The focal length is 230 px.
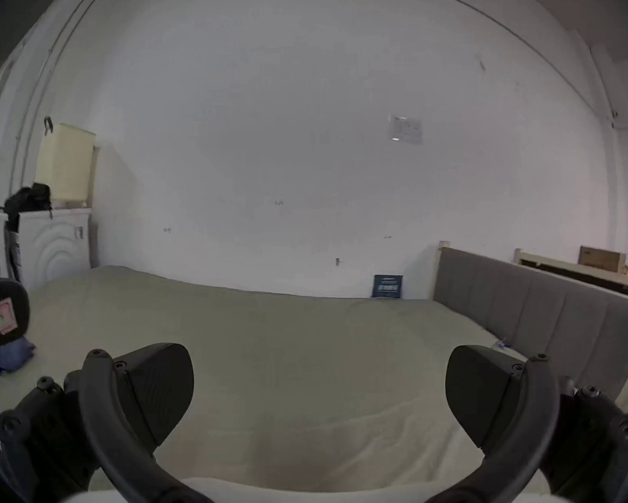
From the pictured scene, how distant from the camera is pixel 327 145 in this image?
1.116 metres

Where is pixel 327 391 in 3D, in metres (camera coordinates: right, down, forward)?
(0.029, 0.337, 0.484)

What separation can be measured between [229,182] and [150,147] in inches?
23.11

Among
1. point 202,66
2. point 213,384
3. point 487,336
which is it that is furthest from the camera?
point 202,66

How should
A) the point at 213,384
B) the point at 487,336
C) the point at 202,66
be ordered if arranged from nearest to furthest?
the point at 213,384 < the point at 487,336 < the point at 202,66

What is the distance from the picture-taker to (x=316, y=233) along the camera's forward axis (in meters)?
1.186

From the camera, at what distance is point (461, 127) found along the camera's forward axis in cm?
113.7

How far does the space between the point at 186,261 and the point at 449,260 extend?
1.436m

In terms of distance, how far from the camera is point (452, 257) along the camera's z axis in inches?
41.57

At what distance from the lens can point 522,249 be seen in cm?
130.2

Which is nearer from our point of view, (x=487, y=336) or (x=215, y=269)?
(x=487, y=336)

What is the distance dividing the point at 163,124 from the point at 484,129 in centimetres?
211.2

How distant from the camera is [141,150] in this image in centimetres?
103.2

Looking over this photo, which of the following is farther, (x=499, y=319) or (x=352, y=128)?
(x=352, y=128)

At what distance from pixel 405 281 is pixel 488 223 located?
0.742 metres

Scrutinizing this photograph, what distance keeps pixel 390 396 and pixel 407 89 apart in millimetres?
1521

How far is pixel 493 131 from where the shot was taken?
1150 mm

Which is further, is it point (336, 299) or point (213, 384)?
point (336, 299)

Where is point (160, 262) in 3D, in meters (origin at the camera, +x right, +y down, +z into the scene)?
(-0.902, 0.080, 1.147)

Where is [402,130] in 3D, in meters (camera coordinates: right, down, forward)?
(0.510, -0.695, 1.125)

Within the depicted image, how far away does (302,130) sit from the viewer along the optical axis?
109.4 cm

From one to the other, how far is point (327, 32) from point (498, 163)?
1.477m

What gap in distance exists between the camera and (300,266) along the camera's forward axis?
1207 mm
